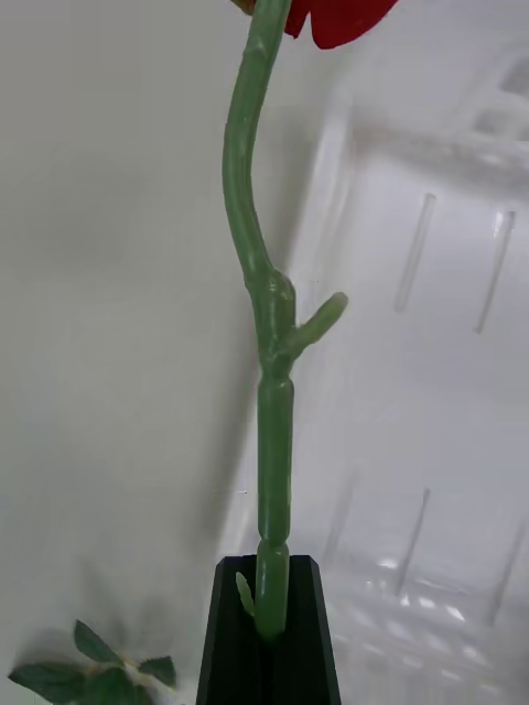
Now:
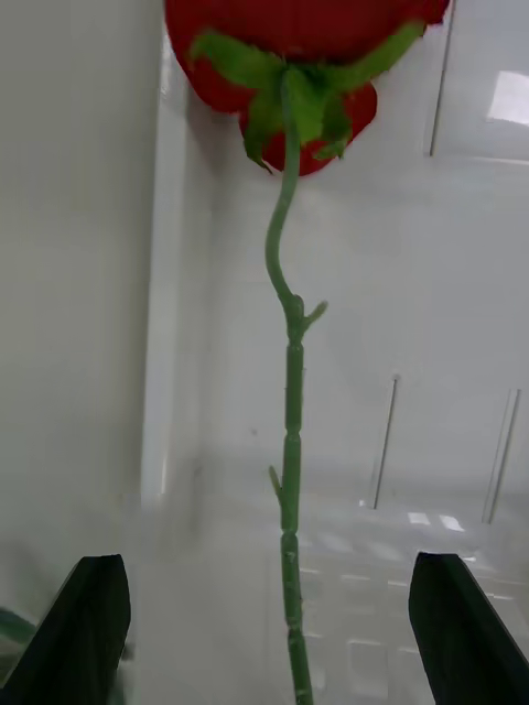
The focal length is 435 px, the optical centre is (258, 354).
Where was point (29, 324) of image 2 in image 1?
[160, 409]
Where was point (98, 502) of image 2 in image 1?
[182, 557]
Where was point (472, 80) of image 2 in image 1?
out of view
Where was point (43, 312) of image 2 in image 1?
[173, 402]
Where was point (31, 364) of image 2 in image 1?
[155, 439]
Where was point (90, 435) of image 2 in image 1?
[189, 503]
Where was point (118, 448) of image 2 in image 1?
[208, 517]
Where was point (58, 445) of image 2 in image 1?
[161, 505]
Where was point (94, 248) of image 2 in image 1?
[223, 363]
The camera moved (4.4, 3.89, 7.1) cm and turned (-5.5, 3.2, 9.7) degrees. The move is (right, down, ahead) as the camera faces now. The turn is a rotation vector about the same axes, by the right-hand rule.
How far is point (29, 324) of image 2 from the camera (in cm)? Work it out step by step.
Match in image 1: (160, 409)
Lens distortion: small
Without the rotation = (160, 409) rotated by (5.5, -3.2, -9.7) degrees = (143, 385)
Parallax in x = 143 − 29 = 114 px
Pixels from centre = 143 − 258 = -115 px
Depth = (focal length × move right − pixels from centre × move ahead) / parallax = (435 × 4.4 − (-115) × 7.1) / 114 = (1914 − (-816.5)) / 114 = 2730.5 / 114 = 24.0 cm
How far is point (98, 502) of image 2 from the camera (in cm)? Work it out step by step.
Match in image 1: (182, 557)
Lens distortion: small
Without the rotation = (182, 557) rotated by (5.5, -3.2, -9.7) degrees = (191, 521)
Parallax in x = 191 − 98 = 93 px
Pixels from centre = 191 − 258 = -67 px
Depth = (focal length × move right − pixels from centre × move ahead) / parallax = (435 × 4.4 − (-67) × 7.1) / 93 = (1914 − (-475.7)) / 93 = 2389.7 / 93 = 25.7 cm
